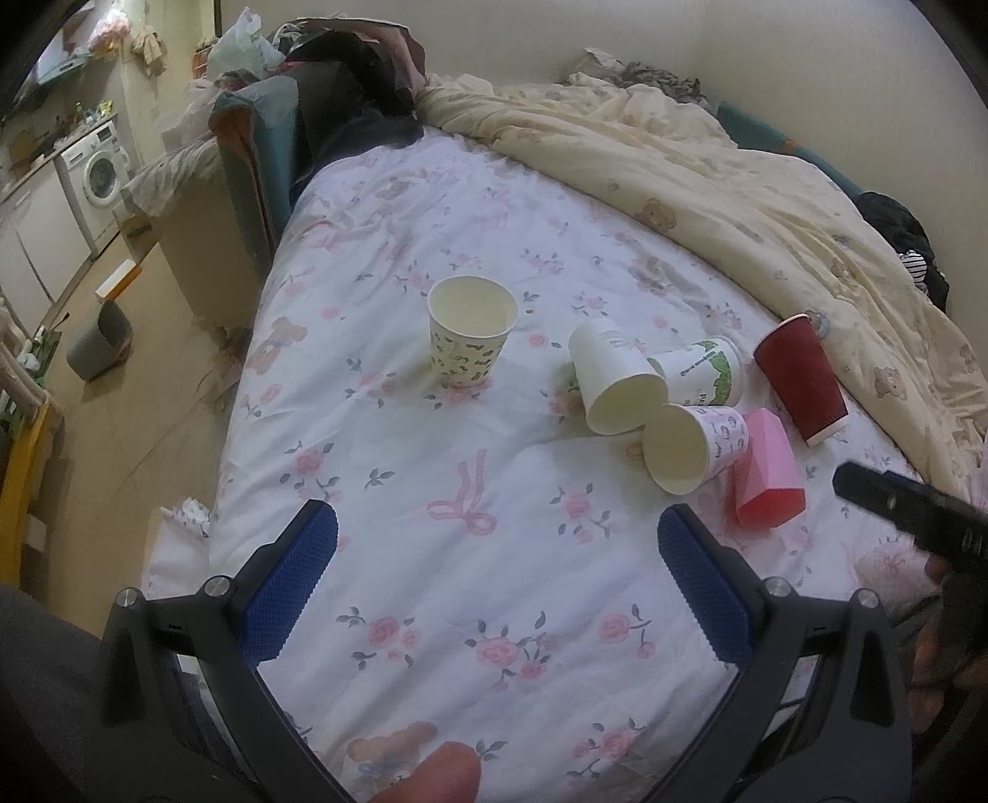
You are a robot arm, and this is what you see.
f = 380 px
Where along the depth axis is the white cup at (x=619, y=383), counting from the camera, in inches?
approx. 10.2 in
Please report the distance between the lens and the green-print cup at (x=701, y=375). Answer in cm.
approx. 28.3 cm
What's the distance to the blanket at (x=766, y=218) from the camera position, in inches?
approx. 20.1 in
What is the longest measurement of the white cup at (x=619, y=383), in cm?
approx. 9.5 cm
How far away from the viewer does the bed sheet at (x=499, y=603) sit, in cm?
approx. 21.3 cm
